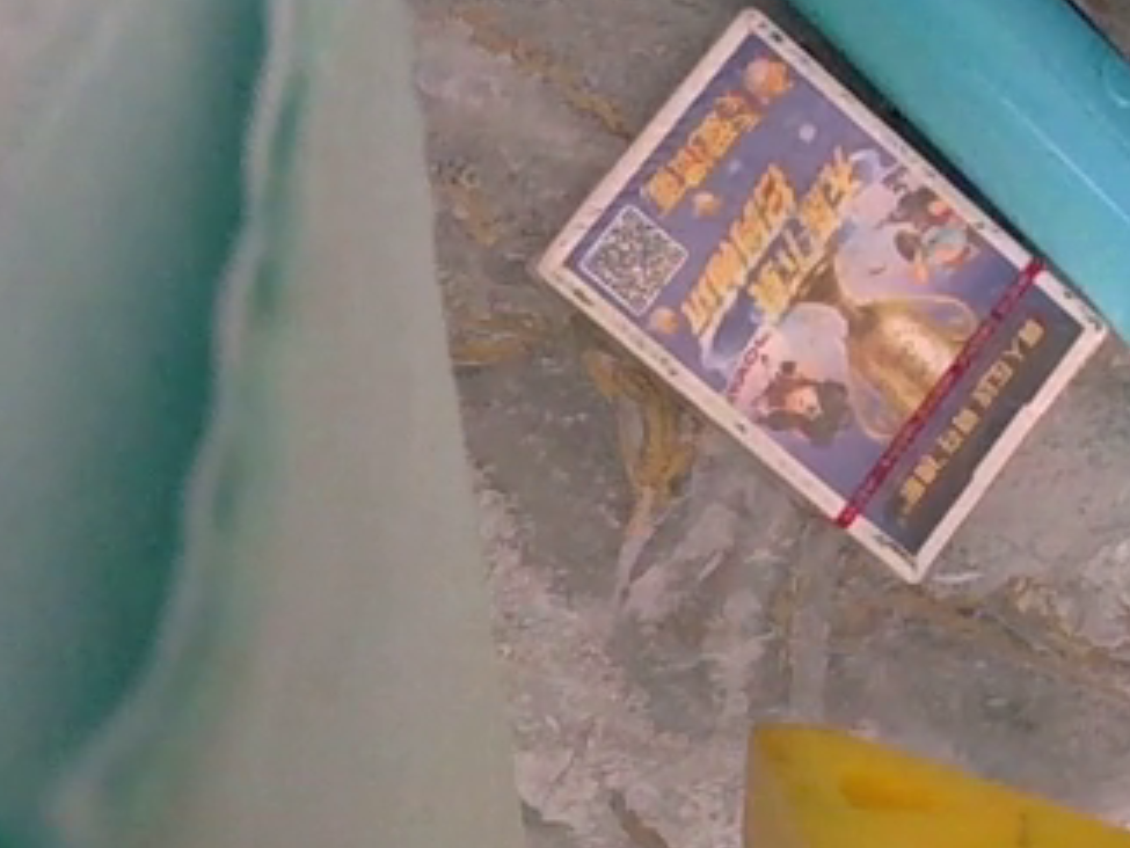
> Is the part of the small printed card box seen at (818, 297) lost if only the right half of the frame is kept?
no
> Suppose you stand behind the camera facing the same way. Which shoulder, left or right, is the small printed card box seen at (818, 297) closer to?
right
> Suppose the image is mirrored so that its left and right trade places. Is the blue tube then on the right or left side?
left
